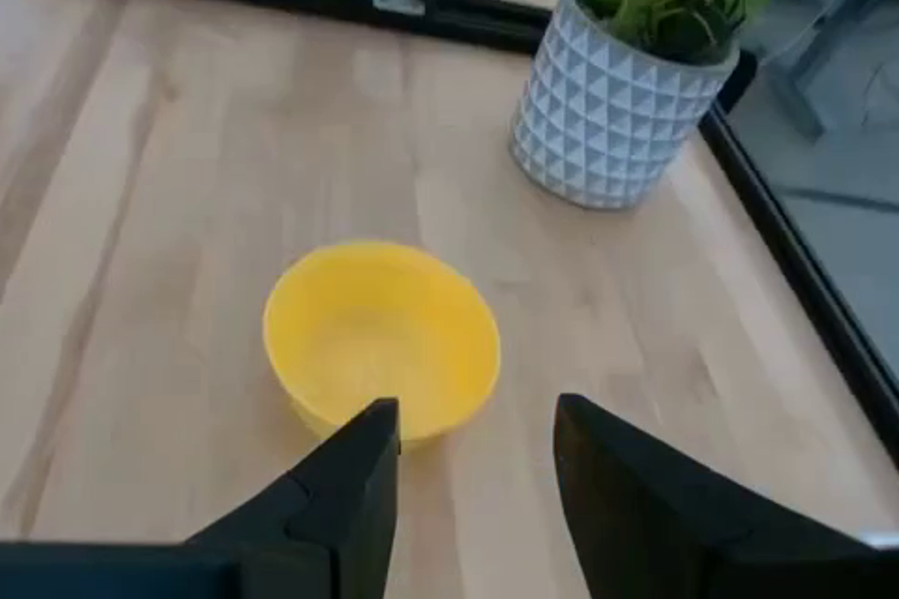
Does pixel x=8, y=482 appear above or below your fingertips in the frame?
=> below
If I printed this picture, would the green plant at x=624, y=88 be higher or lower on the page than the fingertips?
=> higher
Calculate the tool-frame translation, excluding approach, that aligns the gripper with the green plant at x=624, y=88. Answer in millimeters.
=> right 127, up 56
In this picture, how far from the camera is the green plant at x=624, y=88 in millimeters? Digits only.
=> 398
